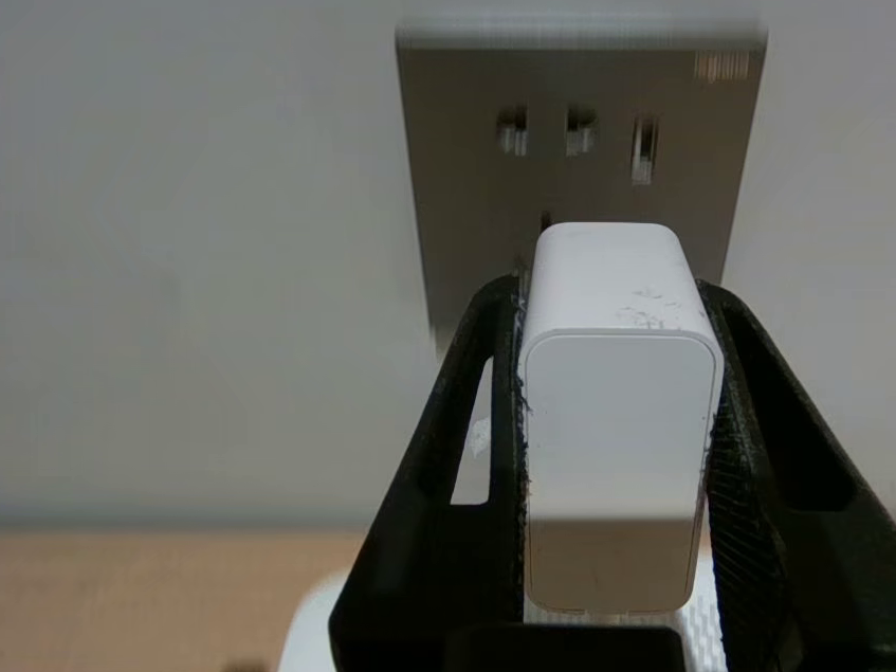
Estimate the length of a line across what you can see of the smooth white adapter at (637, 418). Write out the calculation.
True span: about 2.5 cm
Edge pixels: (525, 418), (713, 418)
Span in pixels = 713 - 525 = 188 px
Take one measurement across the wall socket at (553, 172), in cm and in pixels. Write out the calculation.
True span: about 7.9 cm
Edge pixels: (413, 189), (746, 150)
Span in pixels = sqrt((746 - 413)^2 + (189 - 150)^2) = 335 px
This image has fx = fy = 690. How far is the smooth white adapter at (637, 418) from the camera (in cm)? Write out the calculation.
Distance = focal length * true span / span in pixels = 690 * 2.5 / 188 = 9.2 cm
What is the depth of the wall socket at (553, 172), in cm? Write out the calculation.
Distance = focal length * true span / span in pixels = 690 * 7.9 / 335 = 16.3 cm
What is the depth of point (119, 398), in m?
0.205
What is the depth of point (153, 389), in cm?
20.4
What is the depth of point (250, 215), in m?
0.174
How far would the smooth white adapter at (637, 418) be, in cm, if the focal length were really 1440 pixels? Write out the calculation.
Distance = focal length * true span / span in pixels = 1440 * 2.5 / 188 = 19.1 cm
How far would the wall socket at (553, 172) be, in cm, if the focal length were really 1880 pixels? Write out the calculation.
Distance = focal length * true span / span in pixels = 1880 * 7.9 / 335 = 44.3 cm
